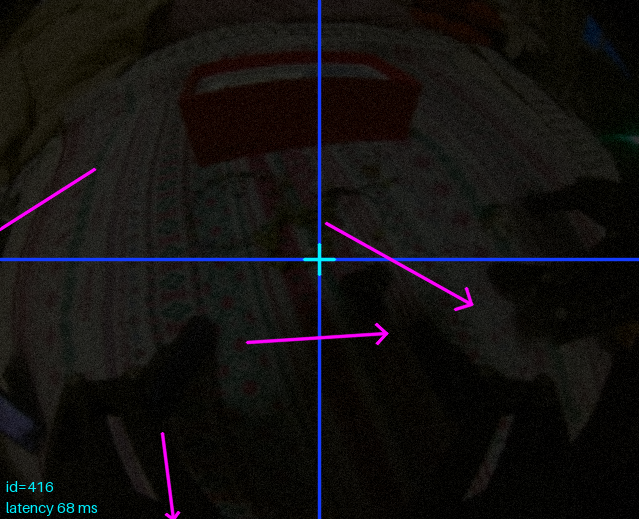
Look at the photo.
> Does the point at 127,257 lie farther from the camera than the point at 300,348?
Yes
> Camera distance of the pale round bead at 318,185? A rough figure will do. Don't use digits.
Fifteen centimetres
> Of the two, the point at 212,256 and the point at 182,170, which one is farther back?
The point at 182,170
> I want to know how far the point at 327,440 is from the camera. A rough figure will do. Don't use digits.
Eight centimetres
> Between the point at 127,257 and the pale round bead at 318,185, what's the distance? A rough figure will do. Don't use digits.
Thirteen centimetres
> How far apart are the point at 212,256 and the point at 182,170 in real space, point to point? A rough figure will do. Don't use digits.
Eight centimetres
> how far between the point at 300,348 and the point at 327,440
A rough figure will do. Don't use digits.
Four centimetres
